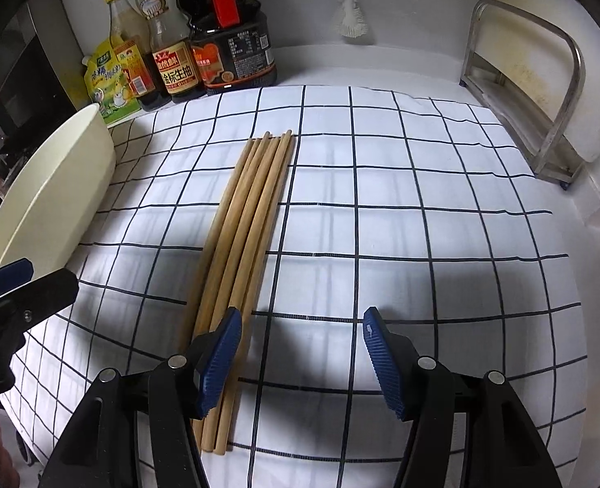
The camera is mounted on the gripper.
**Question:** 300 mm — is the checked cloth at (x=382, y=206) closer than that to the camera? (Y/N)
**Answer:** Y

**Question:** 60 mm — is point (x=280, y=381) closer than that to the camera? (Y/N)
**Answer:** N

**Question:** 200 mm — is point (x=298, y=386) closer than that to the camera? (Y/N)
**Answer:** Y

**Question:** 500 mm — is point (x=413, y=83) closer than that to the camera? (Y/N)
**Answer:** Y

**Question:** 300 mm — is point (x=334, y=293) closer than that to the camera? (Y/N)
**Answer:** Y

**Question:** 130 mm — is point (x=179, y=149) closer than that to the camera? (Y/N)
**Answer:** N

